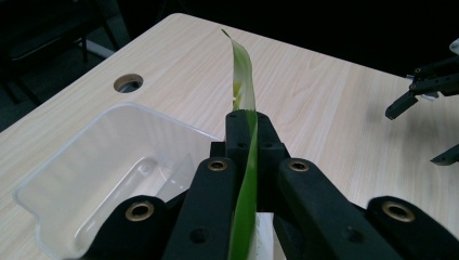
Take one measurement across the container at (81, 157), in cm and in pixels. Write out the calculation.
True size ≈ 15.7 cm
Opposite edges: (35, 220), (185, 124)
Size in the image = √((185 − 35)² + (220 − 124)²) = 178 px
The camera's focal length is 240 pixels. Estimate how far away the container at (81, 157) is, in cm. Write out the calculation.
Distance from the camera = focal length × true size ÷ size in the image = 240 × 15.7 ÷ 178 = 21.2 cm
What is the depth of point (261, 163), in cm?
8.5
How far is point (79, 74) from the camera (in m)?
1.38
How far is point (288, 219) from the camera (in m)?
0.08
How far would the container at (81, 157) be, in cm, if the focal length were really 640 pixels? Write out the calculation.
Distance from the camera = focal length × true size ÷ size in the image = 640 × 15.7 ÷ 178 = 56.4 cm
